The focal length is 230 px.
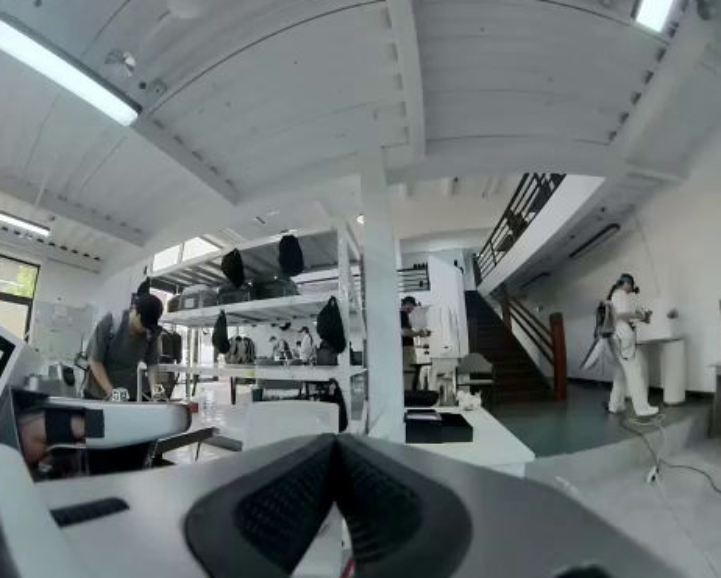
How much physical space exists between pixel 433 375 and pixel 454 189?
5.594 m

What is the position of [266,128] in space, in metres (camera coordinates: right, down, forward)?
(-0.740, -1.346, 1.689)

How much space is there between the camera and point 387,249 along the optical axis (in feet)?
5.643

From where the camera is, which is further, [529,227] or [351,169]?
[529,227]

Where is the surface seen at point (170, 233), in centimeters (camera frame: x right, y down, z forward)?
(-248.8, -82.0, 255.5)

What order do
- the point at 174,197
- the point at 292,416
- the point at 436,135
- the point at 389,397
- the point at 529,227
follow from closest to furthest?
1. the point at 292,416
2. the point at 389,397
3. the point at 436,135
4. the point at 174,197
5. the point at 529,227

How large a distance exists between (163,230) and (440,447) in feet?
12.577

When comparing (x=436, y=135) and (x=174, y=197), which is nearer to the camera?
(x=436, y=135)

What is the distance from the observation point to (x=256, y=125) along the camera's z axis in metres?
1.640

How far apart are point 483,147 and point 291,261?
188.0 cm

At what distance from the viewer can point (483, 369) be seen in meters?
2.831

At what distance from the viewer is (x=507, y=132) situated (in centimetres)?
174.3

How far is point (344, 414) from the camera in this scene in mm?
1022

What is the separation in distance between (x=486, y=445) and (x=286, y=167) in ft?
8.409

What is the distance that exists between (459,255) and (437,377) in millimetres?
5080

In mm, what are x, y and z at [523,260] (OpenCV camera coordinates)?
(2974, -590, 3919)

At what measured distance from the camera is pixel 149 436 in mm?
99

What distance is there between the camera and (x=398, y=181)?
81.95 inches

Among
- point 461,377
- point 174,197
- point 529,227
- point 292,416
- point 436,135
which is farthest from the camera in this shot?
point 529,227

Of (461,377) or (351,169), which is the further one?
(461,377)

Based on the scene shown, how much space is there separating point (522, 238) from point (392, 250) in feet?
11.557

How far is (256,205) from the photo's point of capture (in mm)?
2244

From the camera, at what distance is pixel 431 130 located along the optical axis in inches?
71.54
